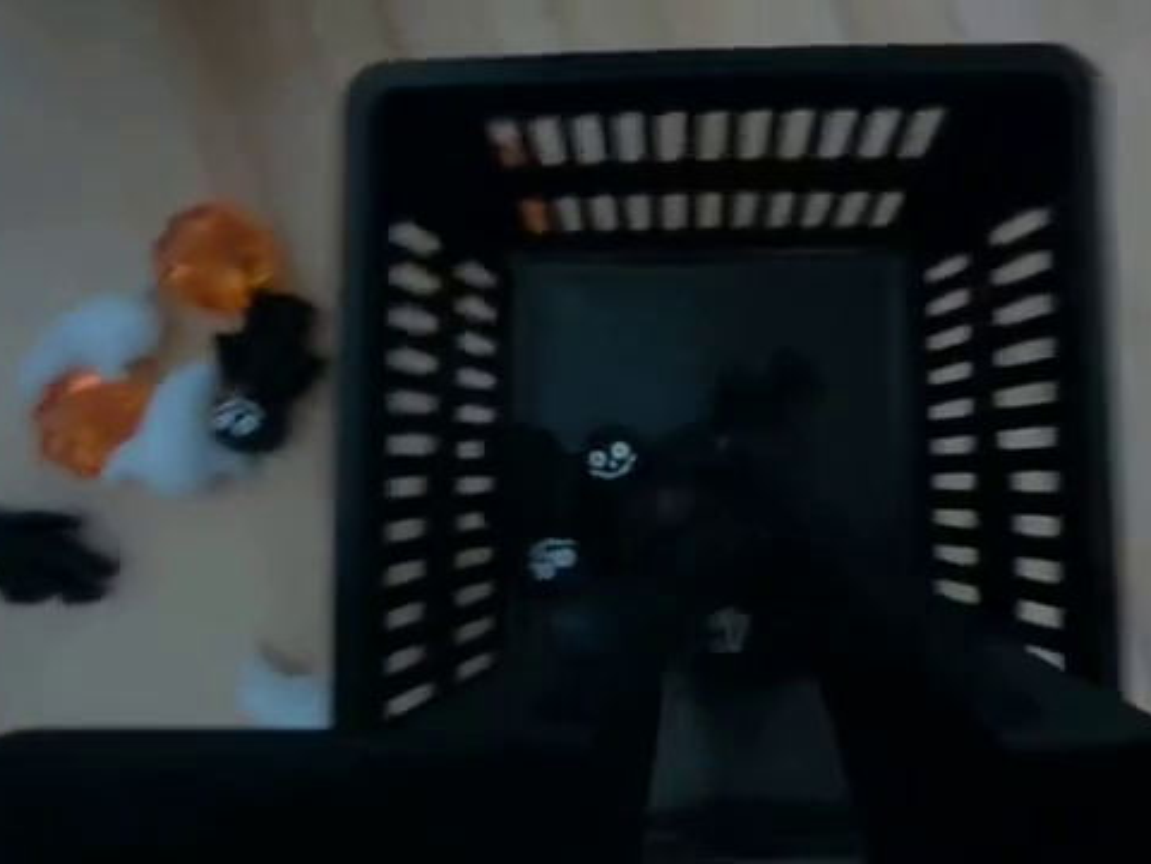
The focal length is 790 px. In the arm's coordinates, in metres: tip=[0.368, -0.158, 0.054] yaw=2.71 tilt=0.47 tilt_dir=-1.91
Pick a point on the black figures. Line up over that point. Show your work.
Black figures: pixel (782, 397)
Spot straight below the gripper: (724, 555)
Error right in the image ≈ 0.013 m
Error up in the image ≈ 0.032 m
Image right, in the arm's axes = (cos(yaw), sin(yaw)) = (cos(2.71), sin(2.71)) = (-0.908, 0.418)
Image up, in the arm's axes = (-sin(yaw), cos(yaw)) = (-0.418, -0.908)
Move = error right * image right + error up * image up = 0.013 * (-0.908, 0.418) + 0.032 * (-0.418, -0.908) = (-0.025, -0.024) m
Target = tip + move = (0.368, -0.158) + (-0.025, -0.024) = (0.343, -0.182) m
Distance to move = sqrt((-0.025)^2 + (-0.024)^2) = 0.035 m
Lined up already (within 0.02 m)? 0.035 >= 0.02, so no
